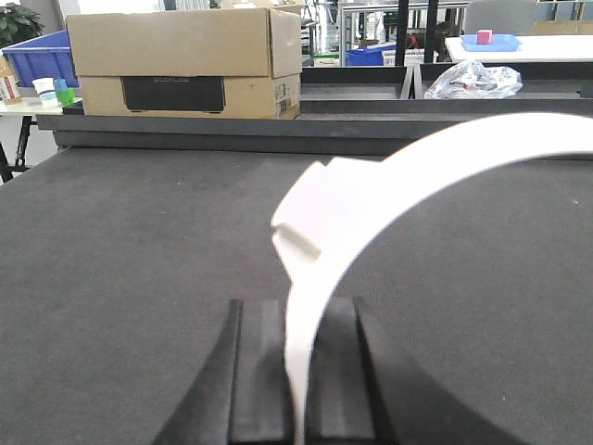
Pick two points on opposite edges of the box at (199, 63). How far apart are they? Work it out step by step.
Physical size ≈ 51.3 cm
Edges: (74, 63), (300, 63)
Size in pixels = 300 - 74 = 226 px
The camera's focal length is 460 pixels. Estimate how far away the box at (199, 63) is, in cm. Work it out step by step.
Distance = focal length · physical size / size in pixels = 460 · 51.3 / 226 = 104.4 cm
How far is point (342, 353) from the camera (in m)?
0.092
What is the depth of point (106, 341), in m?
0.533
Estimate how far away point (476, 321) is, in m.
0.525
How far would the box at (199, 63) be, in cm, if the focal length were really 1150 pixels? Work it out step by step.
Distance = focal length · physical size / size in pixels = 1150 · 51.3 / 226 = 261.0 cm
